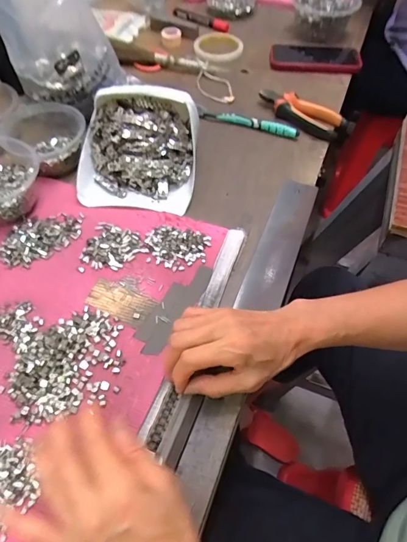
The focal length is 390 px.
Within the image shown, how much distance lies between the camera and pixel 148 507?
0.834 feet

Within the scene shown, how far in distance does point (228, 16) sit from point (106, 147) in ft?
1.88

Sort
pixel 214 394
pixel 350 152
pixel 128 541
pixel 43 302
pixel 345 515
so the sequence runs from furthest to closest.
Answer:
1. pixel 350 152
2. pixel 345 515
3. pixel 43 302
4. pixel 214 394
5. pixel 128 541

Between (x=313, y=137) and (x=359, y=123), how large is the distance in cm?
70.8

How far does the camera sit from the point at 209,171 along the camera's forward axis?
1.782 feet

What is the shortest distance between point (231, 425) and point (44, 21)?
615 millimetres

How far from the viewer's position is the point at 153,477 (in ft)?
0.91

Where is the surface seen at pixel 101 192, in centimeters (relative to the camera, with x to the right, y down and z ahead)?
(-13.7, -10.5, 52.0)

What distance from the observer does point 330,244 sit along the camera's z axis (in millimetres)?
1013

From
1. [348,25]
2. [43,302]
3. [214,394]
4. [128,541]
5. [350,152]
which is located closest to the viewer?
[128,541]

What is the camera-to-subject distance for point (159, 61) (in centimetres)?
71.7

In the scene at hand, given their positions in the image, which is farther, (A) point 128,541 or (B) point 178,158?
(B) point 178,158

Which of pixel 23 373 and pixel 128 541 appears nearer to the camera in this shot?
pixel 128 541

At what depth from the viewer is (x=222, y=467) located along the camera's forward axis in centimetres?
34.4

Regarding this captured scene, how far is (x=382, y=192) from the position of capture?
0.84 metres

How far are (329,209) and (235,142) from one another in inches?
39.10

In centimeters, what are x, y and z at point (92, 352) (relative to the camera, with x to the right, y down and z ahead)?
(-11.2, 8.2, 39.0)

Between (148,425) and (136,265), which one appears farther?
(136,265)

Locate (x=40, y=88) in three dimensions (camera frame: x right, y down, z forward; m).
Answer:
(-0.234, -0.262, 0.558)

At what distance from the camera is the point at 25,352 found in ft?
1.26

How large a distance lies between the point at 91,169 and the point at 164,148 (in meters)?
0.10

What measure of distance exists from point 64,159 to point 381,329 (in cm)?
44.6

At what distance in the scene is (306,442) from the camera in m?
1.01
